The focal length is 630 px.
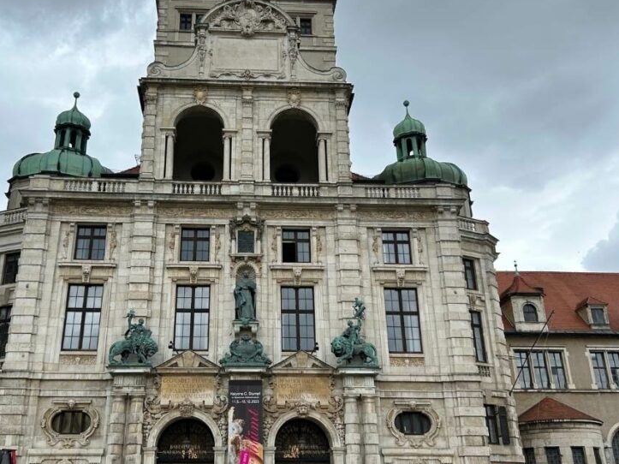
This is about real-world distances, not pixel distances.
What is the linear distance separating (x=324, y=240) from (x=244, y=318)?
5.12 m

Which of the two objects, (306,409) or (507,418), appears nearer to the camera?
(306,409)

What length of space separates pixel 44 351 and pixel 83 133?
1438 cm

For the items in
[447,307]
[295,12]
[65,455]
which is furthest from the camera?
[295,12]

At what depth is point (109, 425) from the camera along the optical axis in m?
23.1

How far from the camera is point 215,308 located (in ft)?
84.6

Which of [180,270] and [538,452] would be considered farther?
[538,452]

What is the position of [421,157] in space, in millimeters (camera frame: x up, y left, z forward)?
(4134, -6147, 35538)

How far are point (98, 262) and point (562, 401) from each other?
25334mm

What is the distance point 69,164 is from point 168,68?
24.6 feet

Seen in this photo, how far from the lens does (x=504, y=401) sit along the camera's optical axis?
94.3ft

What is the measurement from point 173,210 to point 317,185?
6499 millimetres

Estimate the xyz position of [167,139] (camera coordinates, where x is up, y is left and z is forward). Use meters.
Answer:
(4.29, 6.57, 28.82)

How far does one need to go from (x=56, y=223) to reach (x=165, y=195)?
4.79 metres

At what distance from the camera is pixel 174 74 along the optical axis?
30000mm

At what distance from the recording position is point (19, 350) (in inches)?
938

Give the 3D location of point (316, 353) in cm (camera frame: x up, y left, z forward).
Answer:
(-492, -26, 2554)

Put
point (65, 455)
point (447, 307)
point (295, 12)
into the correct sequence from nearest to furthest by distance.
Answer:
1. point (65, 455)
2. point (447, 307)
3. point (295, 12)

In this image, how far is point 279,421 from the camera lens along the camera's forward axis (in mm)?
23885

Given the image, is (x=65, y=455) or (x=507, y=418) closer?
(x=65, y=455)

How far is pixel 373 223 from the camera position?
28.3 m

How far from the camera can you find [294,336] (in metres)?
25.9

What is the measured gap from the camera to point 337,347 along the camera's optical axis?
979 inches
